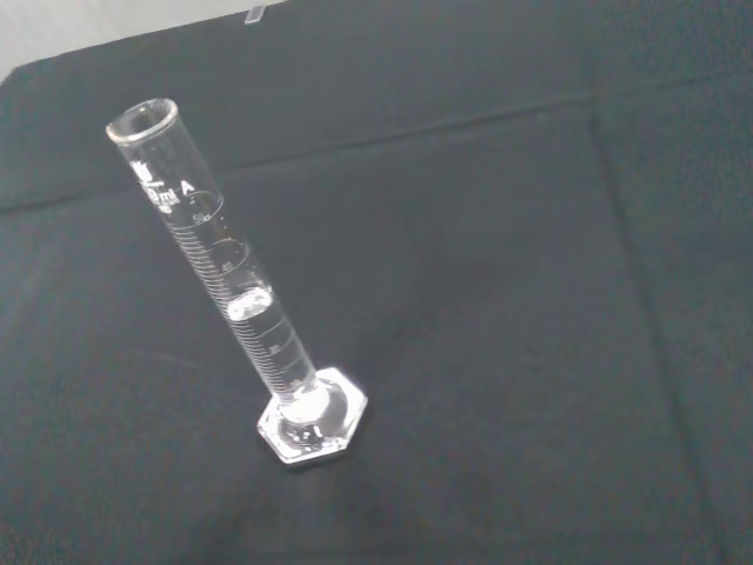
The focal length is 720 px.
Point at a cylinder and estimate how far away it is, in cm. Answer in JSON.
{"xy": [150, 134], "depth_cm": 26.4}
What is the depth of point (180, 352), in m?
0.47
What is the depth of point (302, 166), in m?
0.59
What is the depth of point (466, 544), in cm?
32.7
